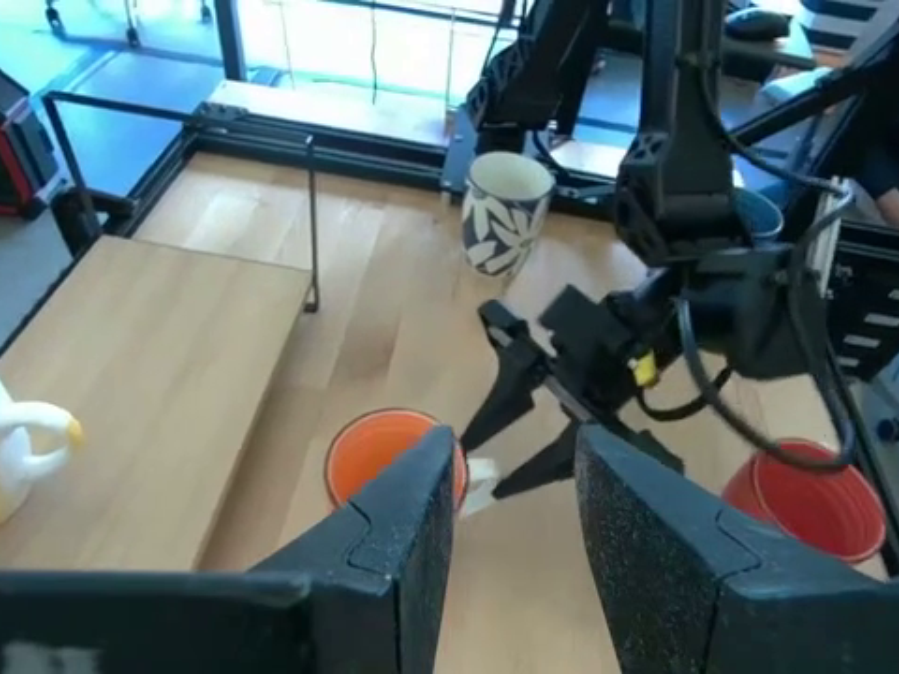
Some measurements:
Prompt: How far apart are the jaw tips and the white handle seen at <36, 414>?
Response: The gap is 12.9 inches.

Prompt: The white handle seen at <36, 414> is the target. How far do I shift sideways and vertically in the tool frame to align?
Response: The gripper should go 9.5 inches to the left and 3.7 inches down.

